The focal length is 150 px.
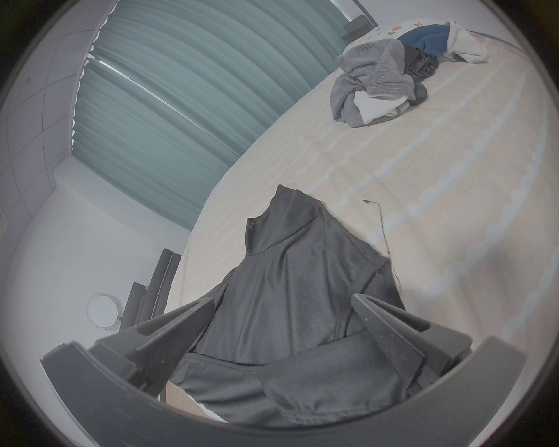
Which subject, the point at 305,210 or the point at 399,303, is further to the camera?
the point at 305,210

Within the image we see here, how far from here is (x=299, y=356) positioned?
0.13 m

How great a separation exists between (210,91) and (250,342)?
5.642 ft

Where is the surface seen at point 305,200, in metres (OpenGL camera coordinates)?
(0.041, 0.037, -0.236)

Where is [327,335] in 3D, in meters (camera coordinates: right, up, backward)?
(0.048, -0.111, -0.126)

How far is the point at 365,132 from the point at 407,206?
0.19m

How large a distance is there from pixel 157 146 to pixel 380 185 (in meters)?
2.12

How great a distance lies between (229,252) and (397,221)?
383mm

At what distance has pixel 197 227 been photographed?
1.02 meters

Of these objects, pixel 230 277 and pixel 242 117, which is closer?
pixel 230 277

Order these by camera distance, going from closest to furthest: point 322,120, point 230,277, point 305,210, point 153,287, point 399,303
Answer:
point 399,303 < point 305,210 < point 230,277 < point 322,120 < point 153,287

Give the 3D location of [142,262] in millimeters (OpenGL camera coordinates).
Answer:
(-1974, -563, -1676)

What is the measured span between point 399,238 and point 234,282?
279 mm

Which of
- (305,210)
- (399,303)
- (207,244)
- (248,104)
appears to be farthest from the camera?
(248,104)

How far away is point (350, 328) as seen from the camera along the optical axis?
0.376 ft

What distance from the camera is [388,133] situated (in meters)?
0.20

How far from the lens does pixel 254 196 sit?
47.2 centimetres

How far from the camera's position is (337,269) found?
0.15 metres

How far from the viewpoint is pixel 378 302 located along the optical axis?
71 mm

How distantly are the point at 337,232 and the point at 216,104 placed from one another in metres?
1.61

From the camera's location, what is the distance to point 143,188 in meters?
1.70

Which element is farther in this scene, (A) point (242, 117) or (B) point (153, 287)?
(B) point (153, 287)

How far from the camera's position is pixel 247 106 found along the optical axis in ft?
3.78
